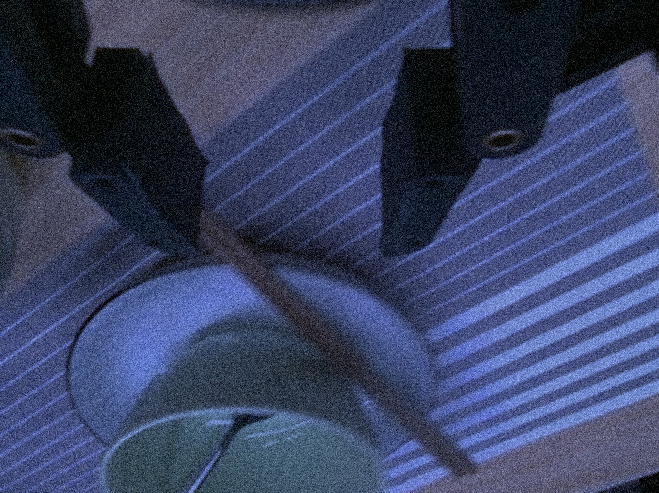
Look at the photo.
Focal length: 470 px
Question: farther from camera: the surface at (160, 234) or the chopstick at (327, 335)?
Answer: the chopstick at (327, 335)

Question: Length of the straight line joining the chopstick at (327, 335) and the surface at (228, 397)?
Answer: 52 millimetres

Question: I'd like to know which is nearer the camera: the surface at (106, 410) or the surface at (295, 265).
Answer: the surface at (295, 265)

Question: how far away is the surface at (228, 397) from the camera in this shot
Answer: 172 millimetres

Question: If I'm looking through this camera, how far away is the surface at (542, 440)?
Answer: 329 millimetres

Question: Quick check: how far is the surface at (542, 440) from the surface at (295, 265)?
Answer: 253 millimetres

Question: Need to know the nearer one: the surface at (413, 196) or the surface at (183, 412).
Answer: the surface at (413, 196)

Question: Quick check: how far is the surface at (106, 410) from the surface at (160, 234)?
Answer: 191 millimetres

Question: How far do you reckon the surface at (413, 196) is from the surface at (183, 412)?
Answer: 132 millimetres

